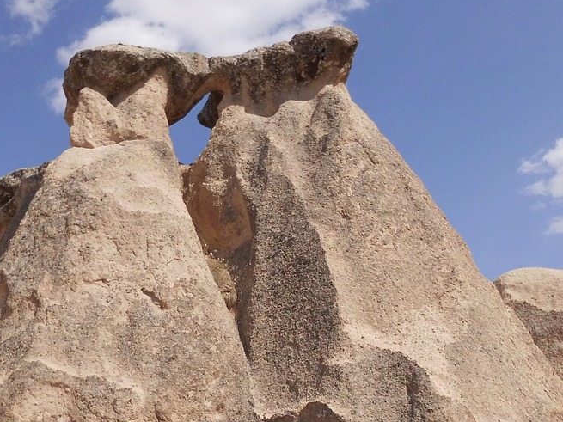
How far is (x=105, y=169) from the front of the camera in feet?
24.7

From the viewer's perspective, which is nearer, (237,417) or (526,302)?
(237,417)

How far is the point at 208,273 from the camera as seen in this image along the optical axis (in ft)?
23.2

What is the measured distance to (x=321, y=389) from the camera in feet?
19.8

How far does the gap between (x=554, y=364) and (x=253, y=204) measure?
6.63 metres

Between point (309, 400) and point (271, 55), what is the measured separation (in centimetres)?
447

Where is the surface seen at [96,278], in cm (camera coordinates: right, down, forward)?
(-157, 57, 666)

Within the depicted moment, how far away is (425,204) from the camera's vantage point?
7.73 meters

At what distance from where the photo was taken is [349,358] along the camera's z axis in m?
6.17

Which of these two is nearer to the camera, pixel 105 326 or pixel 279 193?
pixel 105 326

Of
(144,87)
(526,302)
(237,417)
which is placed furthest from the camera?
(526,302)

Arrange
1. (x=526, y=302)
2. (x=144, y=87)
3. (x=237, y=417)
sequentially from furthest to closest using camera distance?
(x=526, y=302) → (x=144, y=87) → (x=237, y=417)

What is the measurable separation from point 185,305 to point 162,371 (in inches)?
26.2

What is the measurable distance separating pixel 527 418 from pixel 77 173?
4.55 metres

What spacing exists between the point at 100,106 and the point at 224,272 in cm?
258

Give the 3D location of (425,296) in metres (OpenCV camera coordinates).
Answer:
(1.26, 0.75, 6.88)

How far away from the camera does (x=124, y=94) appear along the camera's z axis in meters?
9.11

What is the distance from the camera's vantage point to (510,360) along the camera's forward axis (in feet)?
21.6

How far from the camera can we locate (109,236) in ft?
22.8

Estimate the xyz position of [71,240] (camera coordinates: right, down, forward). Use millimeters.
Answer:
(-1834, 255, 6866)

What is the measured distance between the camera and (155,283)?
673 centimetres

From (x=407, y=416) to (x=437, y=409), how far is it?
225 millimetres
